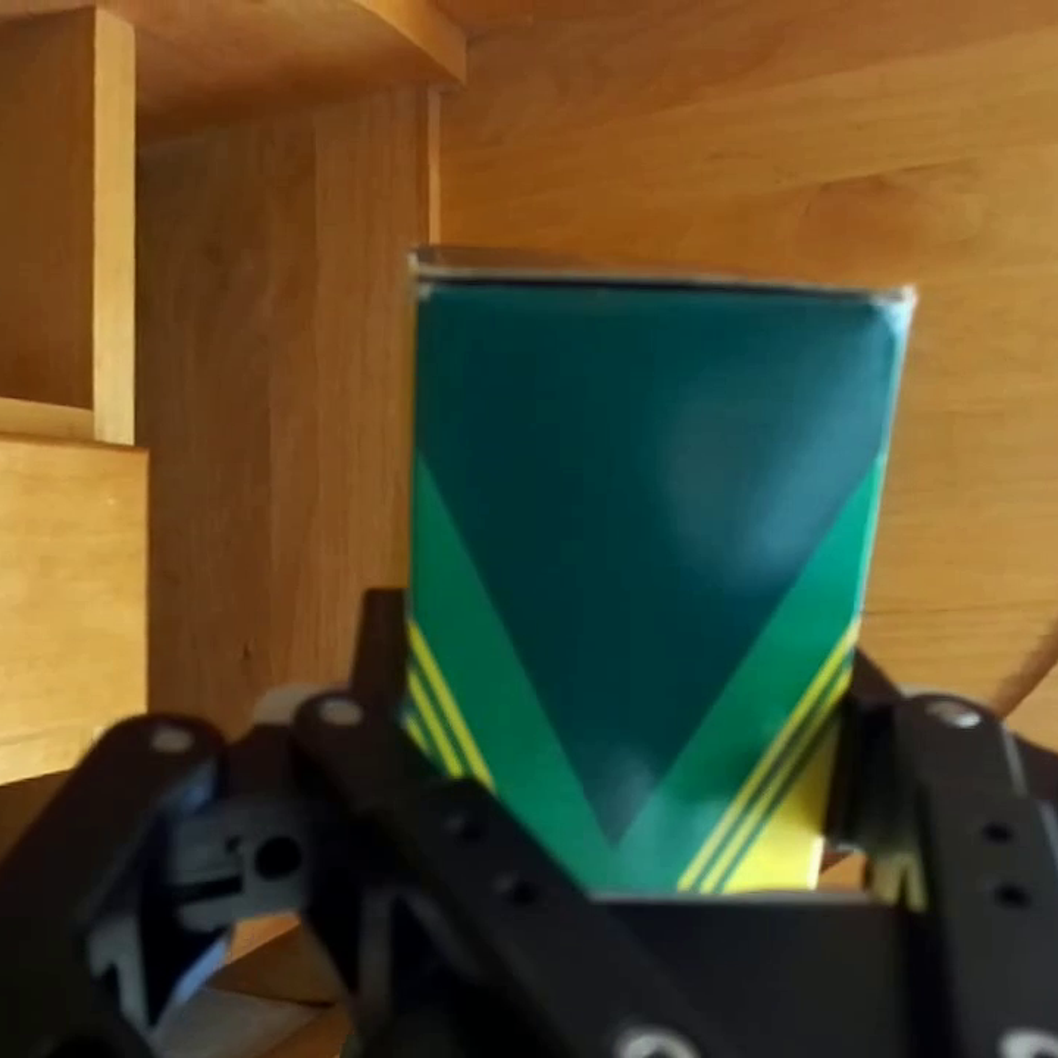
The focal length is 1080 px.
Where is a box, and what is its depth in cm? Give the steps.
Pixel: (656, 409)
Opposite edges: (412, 563), (861, 598)
Size in pixels = √((861 - 412)² + (598 - 563)²) = 450 px
Physical size ≈ 5.3 cm
Depth = focal length · physical size / size in pixels = 1080 · 5.3 / 450 = 12.7 cm
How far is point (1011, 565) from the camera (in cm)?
30.7
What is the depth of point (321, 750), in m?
0.116
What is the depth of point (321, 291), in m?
0.415
